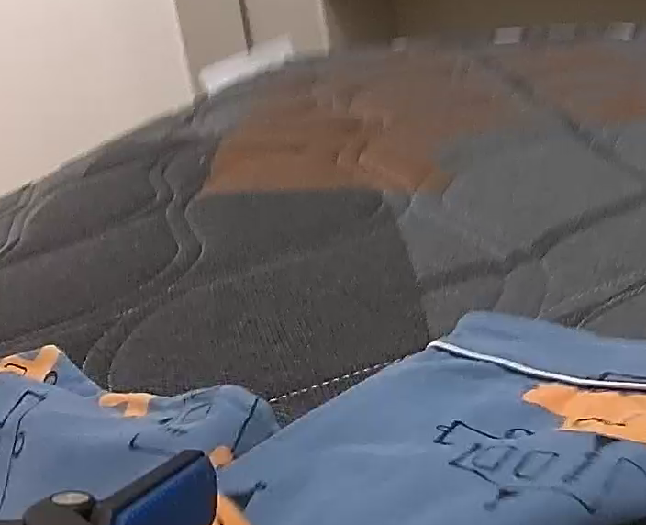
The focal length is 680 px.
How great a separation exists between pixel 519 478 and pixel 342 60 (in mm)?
1199

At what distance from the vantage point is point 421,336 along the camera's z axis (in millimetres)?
337

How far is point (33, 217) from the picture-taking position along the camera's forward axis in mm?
724

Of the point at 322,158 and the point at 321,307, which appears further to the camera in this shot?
the point at 322,158

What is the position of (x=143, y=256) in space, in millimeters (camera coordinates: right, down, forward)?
(-144, -5, 530)

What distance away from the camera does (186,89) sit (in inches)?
87.62

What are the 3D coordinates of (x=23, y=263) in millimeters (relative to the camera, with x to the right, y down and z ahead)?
(-276, -1, 581)

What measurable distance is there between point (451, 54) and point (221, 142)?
0.52 metres

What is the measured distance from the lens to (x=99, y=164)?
0.88 metres

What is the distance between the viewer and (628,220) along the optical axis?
41.0cm

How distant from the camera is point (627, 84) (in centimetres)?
75.3

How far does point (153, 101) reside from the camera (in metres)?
2.12

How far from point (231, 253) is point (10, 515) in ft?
0.90

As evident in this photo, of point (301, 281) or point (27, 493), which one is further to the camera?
point (301, 281)

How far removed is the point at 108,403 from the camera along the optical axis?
1.018 feet

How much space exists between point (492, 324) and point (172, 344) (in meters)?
0.18

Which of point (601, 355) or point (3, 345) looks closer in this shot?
point (601, 355)

